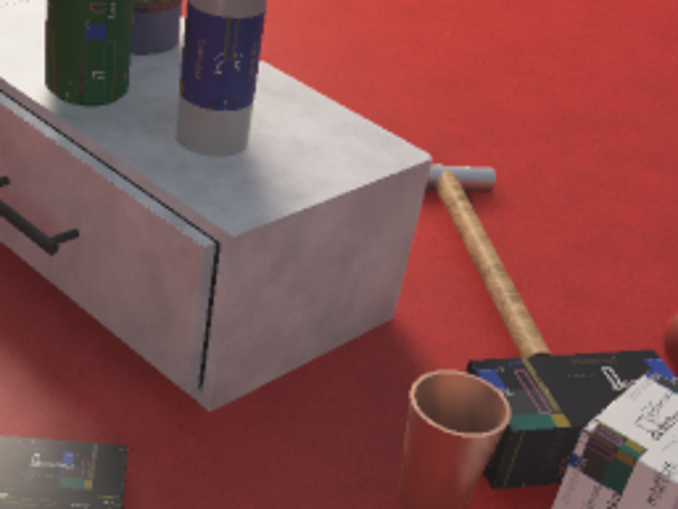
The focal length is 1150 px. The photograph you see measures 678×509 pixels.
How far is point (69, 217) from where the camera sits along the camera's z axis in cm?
94.0

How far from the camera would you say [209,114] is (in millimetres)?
894

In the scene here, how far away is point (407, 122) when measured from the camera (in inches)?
55.52

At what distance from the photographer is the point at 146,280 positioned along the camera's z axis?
35.08 inches

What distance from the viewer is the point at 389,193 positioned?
37.29 inches

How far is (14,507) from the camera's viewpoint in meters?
0.766

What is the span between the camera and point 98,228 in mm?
915

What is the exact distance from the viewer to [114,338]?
3.164 feet
